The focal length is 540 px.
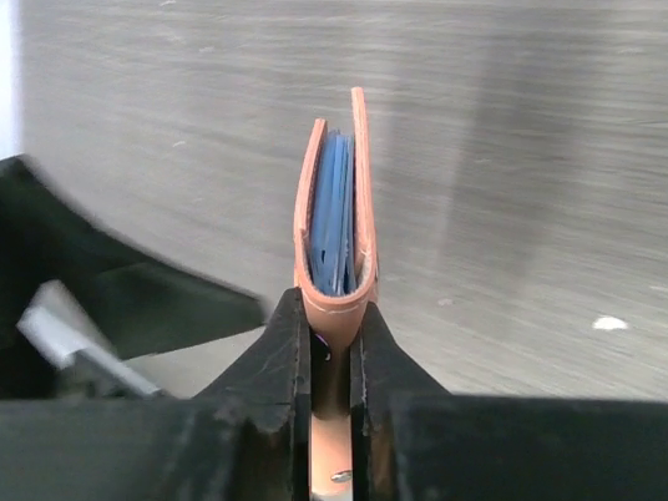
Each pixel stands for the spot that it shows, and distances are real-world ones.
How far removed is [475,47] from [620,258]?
0.121 meters

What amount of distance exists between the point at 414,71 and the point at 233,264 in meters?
0.192

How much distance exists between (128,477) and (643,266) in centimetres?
24.8

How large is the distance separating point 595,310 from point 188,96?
0.306 metres

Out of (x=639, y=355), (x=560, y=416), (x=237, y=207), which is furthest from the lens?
(x=237, y=207)

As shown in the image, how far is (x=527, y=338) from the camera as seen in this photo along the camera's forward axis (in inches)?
10.55

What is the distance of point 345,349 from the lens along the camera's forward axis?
10.7 cm

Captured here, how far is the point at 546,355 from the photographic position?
0.263 metres

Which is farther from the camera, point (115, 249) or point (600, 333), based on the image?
point (600, 333)

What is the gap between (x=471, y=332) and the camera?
0.286 metres

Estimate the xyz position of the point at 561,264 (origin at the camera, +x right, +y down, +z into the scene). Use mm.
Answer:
(108, 7, 252)

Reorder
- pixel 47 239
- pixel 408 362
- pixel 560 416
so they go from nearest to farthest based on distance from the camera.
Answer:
pixel 560 416 → pixel 408 362 → pixel 47 239

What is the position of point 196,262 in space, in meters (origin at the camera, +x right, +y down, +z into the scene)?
(-0.106, 0.009, 0.420)

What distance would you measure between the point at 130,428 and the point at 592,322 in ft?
0.832

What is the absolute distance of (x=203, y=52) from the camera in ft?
1.247

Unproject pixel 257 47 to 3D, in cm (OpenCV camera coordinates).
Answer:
(-4.9, -13.1, 34.9)

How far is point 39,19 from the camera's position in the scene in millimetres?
510

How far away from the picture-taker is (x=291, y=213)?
0.352 m

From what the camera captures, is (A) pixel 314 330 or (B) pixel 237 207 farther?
(B) pixel 237 207

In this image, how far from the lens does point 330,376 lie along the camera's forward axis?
0.293 ft

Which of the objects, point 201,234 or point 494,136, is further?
point 201,234

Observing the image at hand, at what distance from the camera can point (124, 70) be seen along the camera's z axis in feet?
1.445

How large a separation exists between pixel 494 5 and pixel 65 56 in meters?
0.403
